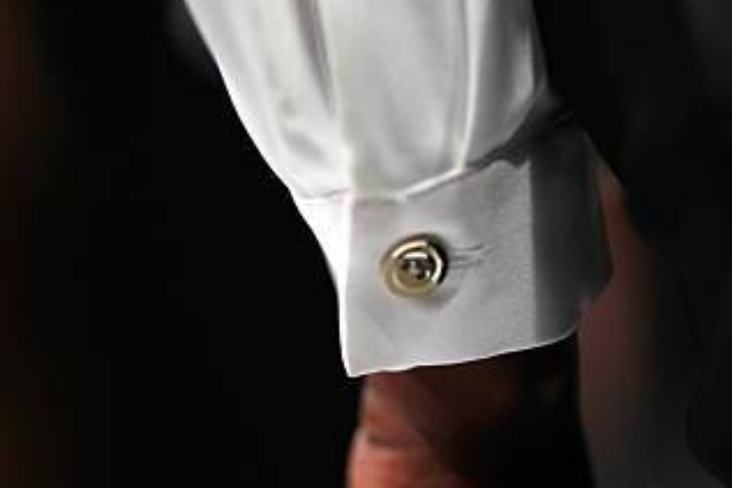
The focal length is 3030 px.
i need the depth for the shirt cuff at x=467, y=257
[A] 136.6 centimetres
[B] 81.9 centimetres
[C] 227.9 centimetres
[B]
